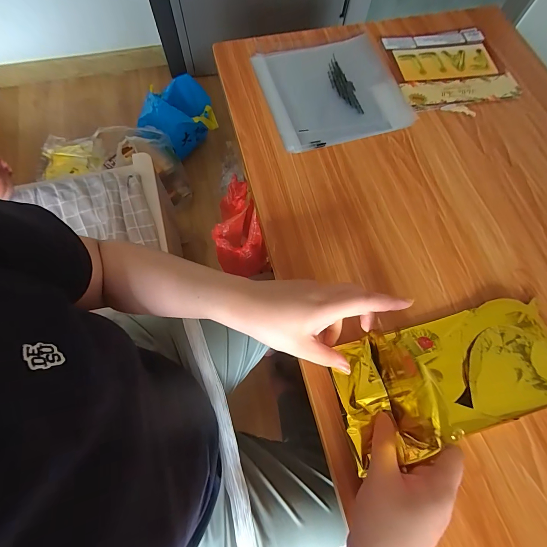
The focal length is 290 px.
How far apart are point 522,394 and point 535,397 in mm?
13

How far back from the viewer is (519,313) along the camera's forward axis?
0.344m

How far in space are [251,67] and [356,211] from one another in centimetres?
30.4

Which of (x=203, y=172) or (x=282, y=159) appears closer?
(x=282, y=159)

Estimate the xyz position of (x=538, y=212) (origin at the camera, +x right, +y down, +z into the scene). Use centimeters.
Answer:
(36.8, -8.5, 40.3)

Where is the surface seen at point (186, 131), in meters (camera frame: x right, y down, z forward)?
(-0.363, -0.593, 1.213)

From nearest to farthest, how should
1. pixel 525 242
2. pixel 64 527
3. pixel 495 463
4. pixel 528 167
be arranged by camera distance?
pixel 64 527 → pixel 495 463 → pixel 525 242 → pixel 528 167

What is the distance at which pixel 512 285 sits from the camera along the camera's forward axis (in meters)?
0.356

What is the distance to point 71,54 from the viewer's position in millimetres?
1368

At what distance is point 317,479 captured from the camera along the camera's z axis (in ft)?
1.616

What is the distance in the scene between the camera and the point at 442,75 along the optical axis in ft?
1.554

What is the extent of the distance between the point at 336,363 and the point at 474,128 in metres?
0.431

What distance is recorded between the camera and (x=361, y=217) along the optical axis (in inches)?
15.31

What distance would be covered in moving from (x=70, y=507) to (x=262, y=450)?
412 mm

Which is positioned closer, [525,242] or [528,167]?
[525,242]

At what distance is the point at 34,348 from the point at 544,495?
48.1 centimetres

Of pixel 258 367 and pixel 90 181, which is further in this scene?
pixel 258 367

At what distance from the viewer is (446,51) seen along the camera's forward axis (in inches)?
19.34

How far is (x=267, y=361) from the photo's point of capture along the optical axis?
1096mm

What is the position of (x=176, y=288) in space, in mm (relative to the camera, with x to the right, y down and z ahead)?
(-102, 16, 307)

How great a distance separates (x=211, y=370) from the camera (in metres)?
0.517

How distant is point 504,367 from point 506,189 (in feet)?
0.822

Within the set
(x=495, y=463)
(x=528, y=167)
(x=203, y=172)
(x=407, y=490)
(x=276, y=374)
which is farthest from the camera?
(x=203, y=172)
